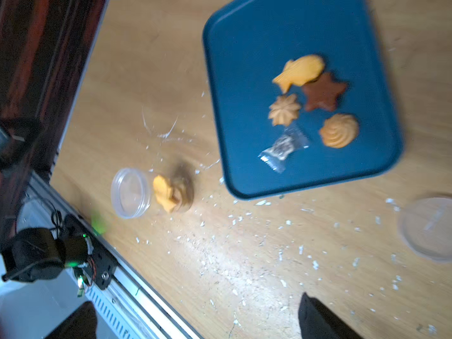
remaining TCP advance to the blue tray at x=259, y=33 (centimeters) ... 34.1
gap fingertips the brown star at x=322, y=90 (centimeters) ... 29.9
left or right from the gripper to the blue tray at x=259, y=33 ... right
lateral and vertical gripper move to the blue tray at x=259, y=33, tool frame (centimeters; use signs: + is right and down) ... 9.6, -14.2
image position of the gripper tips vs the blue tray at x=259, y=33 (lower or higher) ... lower
